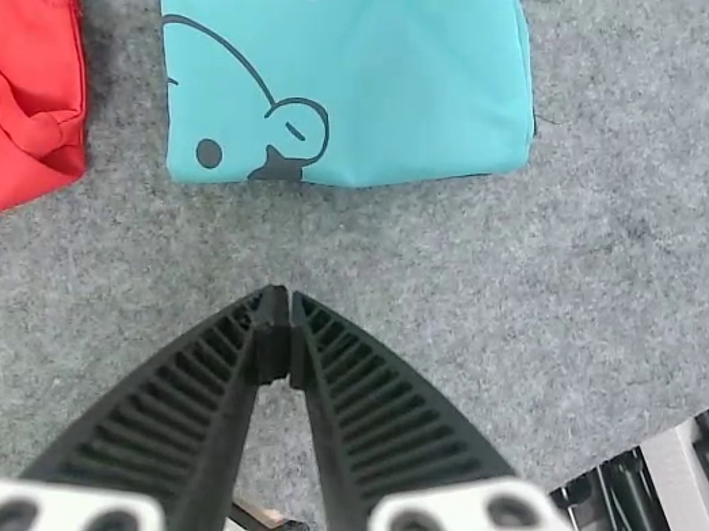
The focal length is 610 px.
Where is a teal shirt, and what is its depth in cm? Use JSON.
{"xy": [345, 30], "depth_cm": 25.0}
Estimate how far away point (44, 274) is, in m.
0.254
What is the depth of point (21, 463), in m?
0.250
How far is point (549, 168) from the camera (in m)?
0.303
